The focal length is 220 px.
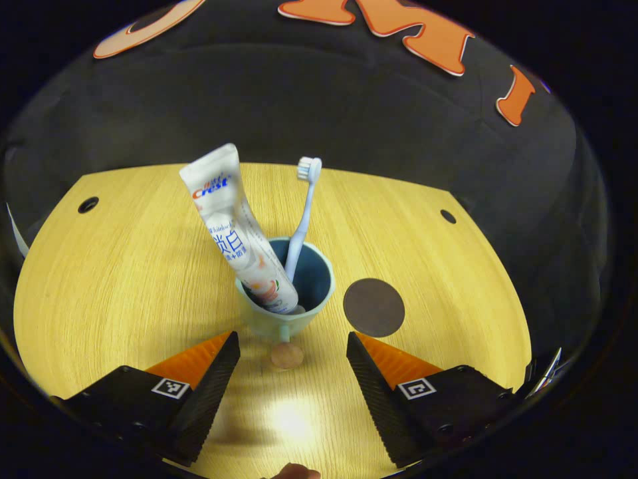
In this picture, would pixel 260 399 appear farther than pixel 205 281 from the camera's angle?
No

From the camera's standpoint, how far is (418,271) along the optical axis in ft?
1.214

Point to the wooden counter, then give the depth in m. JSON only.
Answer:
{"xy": [121, 286], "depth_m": 0.203}

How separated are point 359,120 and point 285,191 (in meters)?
0.232

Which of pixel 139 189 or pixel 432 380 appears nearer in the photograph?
pixel 432 380

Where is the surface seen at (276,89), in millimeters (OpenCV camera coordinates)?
(-63, -304, 283)

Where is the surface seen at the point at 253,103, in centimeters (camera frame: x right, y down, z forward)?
(-10.9, -28.5, 30.1)

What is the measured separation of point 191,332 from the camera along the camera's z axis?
20.4cm

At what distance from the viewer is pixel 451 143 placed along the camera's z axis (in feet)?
1.405

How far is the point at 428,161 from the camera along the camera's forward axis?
0.491 metres

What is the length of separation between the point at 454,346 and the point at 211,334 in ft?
1.265

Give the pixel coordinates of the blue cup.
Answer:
(314, 289)

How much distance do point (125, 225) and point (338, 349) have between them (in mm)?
427

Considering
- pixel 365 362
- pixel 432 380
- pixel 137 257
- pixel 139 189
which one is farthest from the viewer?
pixel 139 189

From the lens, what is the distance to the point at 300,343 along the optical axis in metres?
0.237

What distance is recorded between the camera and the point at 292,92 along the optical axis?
0.295 meters

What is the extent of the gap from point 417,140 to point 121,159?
715mm

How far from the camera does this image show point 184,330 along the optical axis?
7.95 inches

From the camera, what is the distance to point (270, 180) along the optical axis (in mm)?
417
